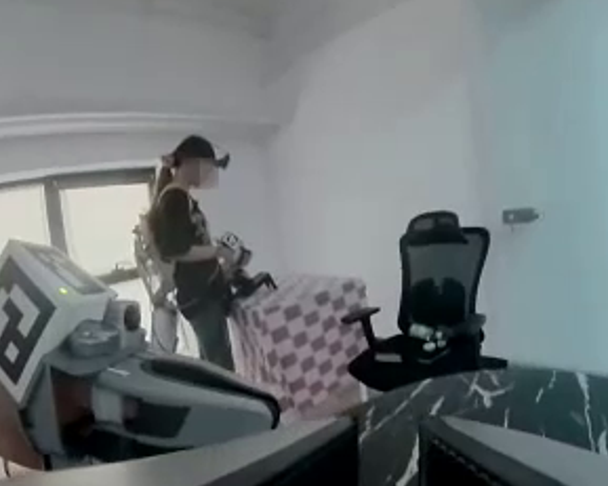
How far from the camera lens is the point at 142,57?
8.015ft

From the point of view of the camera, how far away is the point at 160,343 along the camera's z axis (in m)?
1.617

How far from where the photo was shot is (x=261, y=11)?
291.0 cm

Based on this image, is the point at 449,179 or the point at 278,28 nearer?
the point at 449,179

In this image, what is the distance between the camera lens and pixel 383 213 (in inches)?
83.60

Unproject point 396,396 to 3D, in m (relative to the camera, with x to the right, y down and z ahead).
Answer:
(0.189, 0.336, 0.625)

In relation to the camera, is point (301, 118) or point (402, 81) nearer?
point (402, 81)

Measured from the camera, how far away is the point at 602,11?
900mm

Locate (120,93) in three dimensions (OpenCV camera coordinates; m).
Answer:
(-1.471, -1.149, 2.364)

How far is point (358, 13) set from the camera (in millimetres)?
2099

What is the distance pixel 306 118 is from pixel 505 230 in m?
1.871

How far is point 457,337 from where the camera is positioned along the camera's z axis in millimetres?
1349

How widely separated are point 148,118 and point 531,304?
9.369ft

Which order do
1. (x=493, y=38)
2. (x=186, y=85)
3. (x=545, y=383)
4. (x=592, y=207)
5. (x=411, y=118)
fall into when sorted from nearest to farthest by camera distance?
(x=545, y=383), (x=592, y=207), (x=493, y=38), (x=411, y=118), (x=186, y=85)

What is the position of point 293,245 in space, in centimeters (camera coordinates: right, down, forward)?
(-10.0, 1.9, 300.2)

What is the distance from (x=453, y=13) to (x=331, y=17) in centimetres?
112.5

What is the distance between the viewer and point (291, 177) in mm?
2903

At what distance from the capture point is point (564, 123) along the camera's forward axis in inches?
45.34

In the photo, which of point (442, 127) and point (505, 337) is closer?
point (505, 337)

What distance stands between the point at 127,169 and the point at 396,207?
91.37 inches

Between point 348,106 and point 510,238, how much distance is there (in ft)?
4.939

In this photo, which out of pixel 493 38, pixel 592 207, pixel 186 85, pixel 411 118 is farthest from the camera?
pixel 186 85

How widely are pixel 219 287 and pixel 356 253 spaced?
3.696ft
